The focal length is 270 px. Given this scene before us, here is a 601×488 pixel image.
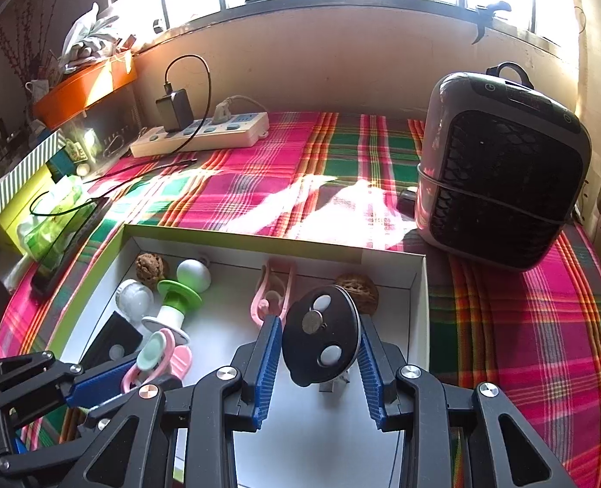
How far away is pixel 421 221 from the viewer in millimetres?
179

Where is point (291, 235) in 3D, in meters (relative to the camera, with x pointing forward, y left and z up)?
(0.213, 0.007, 0.007)

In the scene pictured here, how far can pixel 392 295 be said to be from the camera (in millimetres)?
163

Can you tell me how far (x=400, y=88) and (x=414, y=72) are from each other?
0.040m

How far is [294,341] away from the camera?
4.37 inches

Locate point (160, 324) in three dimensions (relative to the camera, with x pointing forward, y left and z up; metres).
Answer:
(0.133, 0.081, -0.045)

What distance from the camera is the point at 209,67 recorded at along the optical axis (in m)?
0.416

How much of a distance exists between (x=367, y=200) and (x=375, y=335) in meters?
0.160

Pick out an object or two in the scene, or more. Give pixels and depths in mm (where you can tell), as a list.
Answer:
- black charger (175,111): 347 mm
- orange tray (84,87)
- grey heater (502,169): 115 mm

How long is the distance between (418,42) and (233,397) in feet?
1.579

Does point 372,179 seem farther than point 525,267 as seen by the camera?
Yes

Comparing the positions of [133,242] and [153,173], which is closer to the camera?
[133,242]

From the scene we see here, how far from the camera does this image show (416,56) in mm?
319

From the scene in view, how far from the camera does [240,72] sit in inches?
16.36

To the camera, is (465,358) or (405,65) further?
(405,65)

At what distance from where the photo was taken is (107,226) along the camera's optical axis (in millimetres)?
264

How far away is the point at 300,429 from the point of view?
0.116 m

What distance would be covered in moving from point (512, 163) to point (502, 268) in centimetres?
8.8
